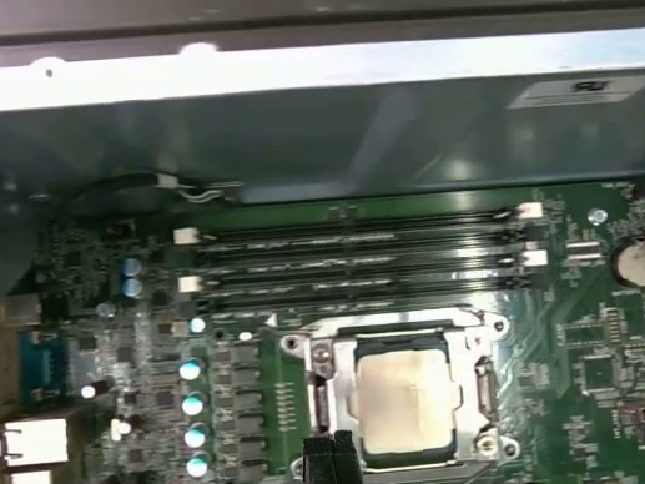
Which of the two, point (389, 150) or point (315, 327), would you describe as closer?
point (389, 150)

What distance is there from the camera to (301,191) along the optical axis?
8.47 inches

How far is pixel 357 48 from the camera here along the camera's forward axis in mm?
78

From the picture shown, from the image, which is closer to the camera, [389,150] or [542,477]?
[389,150]

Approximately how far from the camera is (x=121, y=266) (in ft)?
0.695

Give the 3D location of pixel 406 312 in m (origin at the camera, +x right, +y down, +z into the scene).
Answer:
(0.037, 0.032, 0.222)

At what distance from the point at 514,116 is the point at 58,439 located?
194 mm

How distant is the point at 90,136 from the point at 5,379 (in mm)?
120

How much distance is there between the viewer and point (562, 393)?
0.226 meters

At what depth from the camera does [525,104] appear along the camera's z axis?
5.04 inches

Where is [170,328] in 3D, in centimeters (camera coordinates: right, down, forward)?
(-6.8, 3.9, 21.6)

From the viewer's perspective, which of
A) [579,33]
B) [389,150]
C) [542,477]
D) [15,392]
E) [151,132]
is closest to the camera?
[579,33]

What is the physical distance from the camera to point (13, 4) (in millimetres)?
74

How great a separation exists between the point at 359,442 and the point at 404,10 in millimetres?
179

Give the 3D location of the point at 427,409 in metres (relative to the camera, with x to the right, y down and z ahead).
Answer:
(0.045, 0.073, 0.213)

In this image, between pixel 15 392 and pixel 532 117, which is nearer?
pixel 532 117

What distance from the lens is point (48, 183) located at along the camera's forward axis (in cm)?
15.9

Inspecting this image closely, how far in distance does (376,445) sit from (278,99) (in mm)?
174

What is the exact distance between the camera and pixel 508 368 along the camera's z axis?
22.5cm

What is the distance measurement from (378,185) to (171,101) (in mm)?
143

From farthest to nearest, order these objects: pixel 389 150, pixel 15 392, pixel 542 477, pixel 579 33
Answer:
pixel 542 477, pixel 15 392, pixel 389 150, pixel 579 33

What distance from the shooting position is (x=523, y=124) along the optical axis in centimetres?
14.5

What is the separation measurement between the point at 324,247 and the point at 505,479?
0.434 feet
